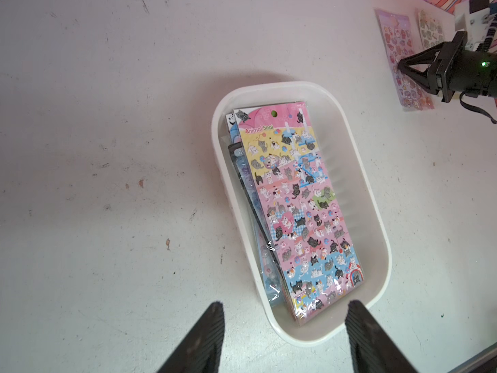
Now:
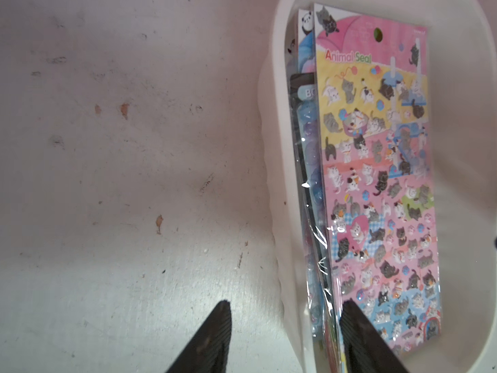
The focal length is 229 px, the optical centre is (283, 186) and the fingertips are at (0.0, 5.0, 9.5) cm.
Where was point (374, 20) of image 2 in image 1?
[270, 107]
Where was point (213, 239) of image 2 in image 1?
[202, 248]
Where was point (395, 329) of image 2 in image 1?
[328, 280]
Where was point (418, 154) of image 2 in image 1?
[317, 170]
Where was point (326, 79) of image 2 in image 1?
[248, 143]
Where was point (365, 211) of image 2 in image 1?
[288, 209]
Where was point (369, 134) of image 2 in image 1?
[281, 165]
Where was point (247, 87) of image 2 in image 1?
[208, 155]
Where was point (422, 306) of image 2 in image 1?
[344, 262]
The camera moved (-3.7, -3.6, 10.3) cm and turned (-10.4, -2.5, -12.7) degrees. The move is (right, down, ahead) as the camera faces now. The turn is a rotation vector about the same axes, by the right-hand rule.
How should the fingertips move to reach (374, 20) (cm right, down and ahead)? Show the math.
Match in image 1: (270, 107)
Lens distortion: small
With the camera's turn undone = (270, 107) rotated by (10.4, 2.5, 12.7) degrees = (303, 57)
Disparity in x = 303 - 374 = -71 px
Pixels from centre = 303 - 283 = 20 px
Depth = (focal length · move right - pixels from centre · move ahead) / disparity = (229 · (-3.7) - 20 · 10.3) / (-71) = (-847.3 - 206) / (-71) = -1053.3 / (-71) = 14.8 cm
Right of the camera ≈ 5.9 cm
Down from the camera ≈ -10.1 cm
From the fingertips = (right, down, depth) - fingertips = (5.9, -10.1, 14.8) - (0.0, 5.0, 9.5) = (5.9, -15.1, 5.3) cm
Would the fingertips close on that exact spot? no
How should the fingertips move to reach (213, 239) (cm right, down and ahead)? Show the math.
Match in image 1: (202, 248)
Lens distortion: small, but non-square pixels can throw off triangulation
Depth by eye ≈ 15.1 cm
Right of the camera ≈ -4.6 cm
Down from the camera ≈ 3.3 cm
From the fingertips = (right, down, depth) - fingertips = (-4.6, 3.3, 15.1) - (0.0, 5.0, 9.5) = (-4.6, -1.7, 5.6) cm
Would the fingertips close on that exact spot? no
